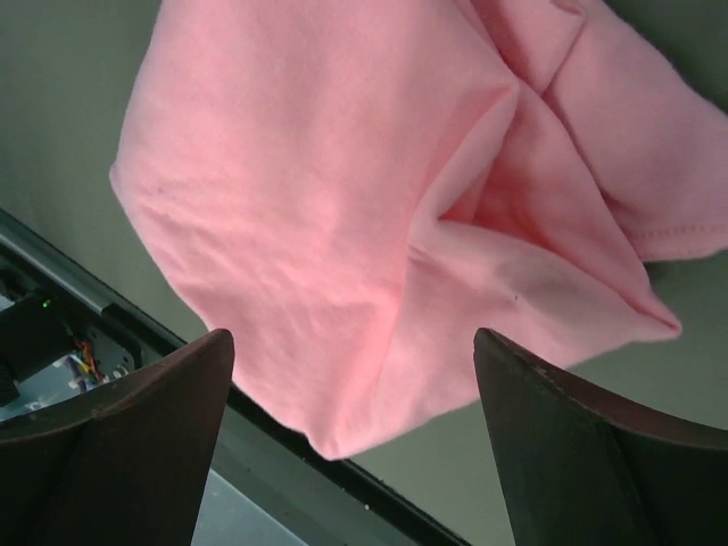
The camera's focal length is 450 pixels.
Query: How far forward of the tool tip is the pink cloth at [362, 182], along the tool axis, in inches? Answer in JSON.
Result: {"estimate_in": 2.1}
